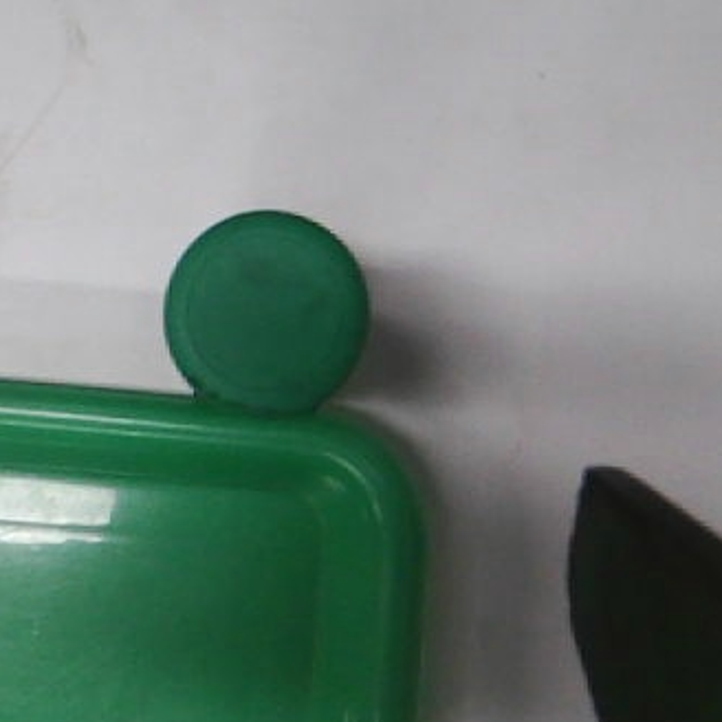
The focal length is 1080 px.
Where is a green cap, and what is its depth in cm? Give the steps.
Location: (269, 302)
Opposite edges: (166, 312), (366, 312)
Size in the image = 366 - 166 = 200 px
True size ≈ 3.8 cm
Depth = focal length * true size / size in the image = 1080 * 3.8 / 200 = 20.5 cm
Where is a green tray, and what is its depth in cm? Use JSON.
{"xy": [177, 595], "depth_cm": 27.1}
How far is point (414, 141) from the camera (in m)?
0.283
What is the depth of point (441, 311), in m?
0.278
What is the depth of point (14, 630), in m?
0.270
